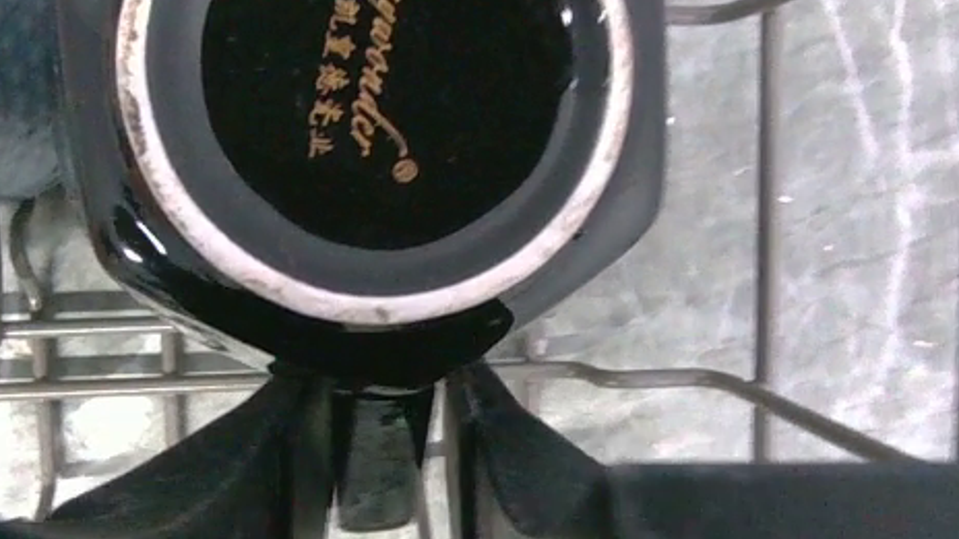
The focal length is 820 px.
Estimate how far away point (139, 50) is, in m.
0.072
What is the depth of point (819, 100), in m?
0.209
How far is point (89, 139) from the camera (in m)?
0.074
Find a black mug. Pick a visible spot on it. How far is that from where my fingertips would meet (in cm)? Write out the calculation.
Where the fingertips would meet: at (405, 352), depth ~ 14.9 cm
Black mug: at (362, 3), depth ~ 7.7 cm
Forward = object depth - fingertip depth = 7.7 - 14.9 = -7.2 cm
Right of the fingertips ~ -0.3 cm
Down from the fingertips ~ -4.1 cm
Total distance = sqrt(forward**2 + right**2 + down**2) = sqrt((-7.2)**2 + (-0.3)**2 + (-4.1)**2) = 8.3 cm
